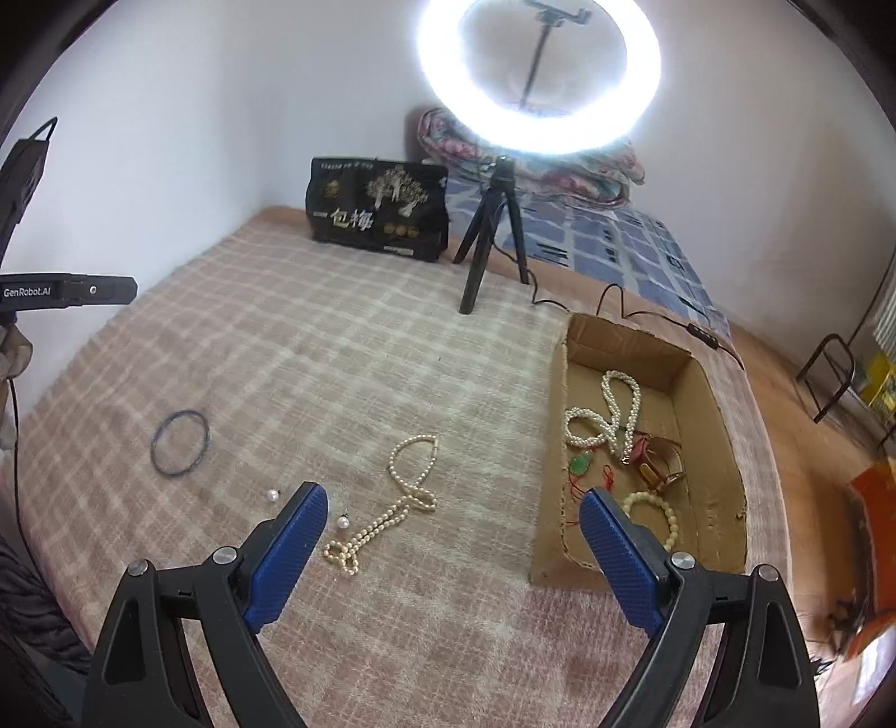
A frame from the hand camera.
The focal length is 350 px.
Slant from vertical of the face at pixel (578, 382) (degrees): 89°
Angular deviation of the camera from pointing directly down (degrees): 47°
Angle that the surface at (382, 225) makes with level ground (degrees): 76°
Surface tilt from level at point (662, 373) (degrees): 77°
